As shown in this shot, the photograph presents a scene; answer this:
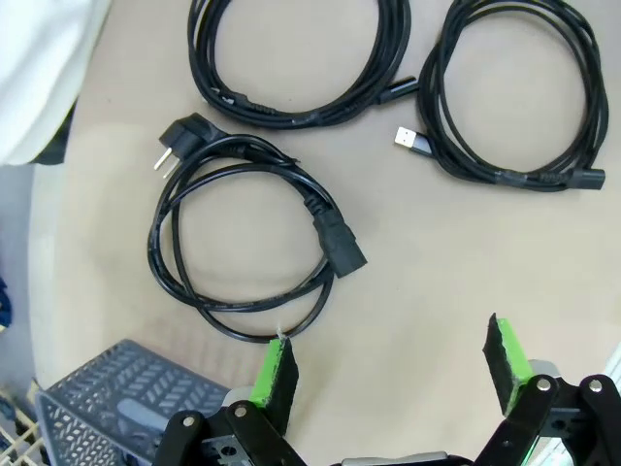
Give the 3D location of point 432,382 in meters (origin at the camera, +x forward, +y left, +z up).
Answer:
(0.286, -0.107, -0.129)

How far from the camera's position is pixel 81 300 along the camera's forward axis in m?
0.329

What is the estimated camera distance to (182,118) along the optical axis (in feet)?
0.804

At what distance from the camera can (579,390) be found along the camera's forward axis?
0.075 m

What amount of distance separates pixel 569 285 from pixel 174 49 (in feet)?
1.294

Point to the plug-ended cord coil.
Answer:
[335,238]

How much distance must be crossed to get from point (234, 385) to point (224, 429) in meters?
0.247

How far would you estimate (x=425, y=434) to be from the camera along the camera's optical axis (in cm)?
30.1

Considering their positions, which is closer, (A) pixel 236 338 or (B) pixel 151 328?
(A) pixel 236 338

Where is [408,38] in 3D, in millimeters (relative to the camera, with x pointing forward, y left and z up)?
(221, -69, 145)

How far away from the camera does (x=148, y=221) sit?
0.291m

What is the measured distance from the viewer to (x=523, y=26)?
8.12 inches

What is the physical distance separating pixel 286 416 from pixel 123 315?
278 mm

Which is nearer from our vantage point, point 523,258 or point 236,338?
point 523,258

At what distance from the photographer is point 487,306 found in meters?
0.263

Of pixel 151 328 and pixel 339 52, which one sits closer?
pixel 339 52

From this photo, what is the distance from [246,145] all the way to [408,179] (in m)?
0.120

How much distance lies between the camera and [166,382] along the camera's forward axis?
0.959 ft
